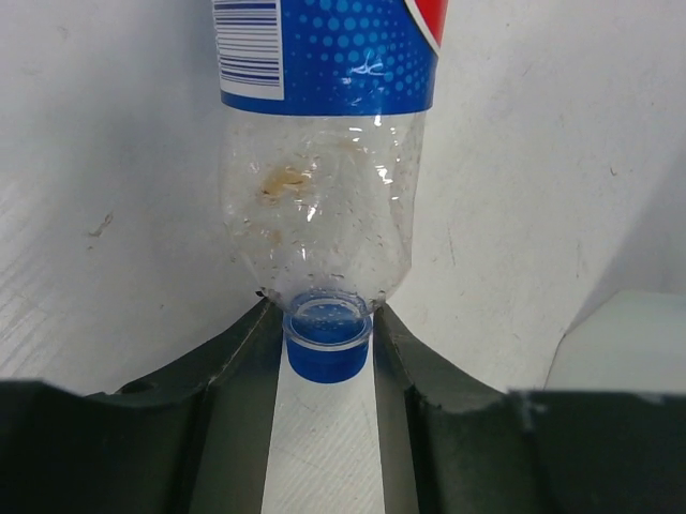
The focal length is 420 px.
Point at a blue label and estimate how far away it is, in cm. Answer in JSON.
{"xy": [296, 58], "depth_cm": 9.5}
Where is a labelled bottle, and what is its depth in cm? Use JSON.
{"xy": [327, 79], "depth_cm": 9.7}
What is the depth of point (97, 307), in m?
0.13
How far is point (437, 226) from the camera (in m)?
0.19
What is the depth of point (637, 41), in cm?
23.7
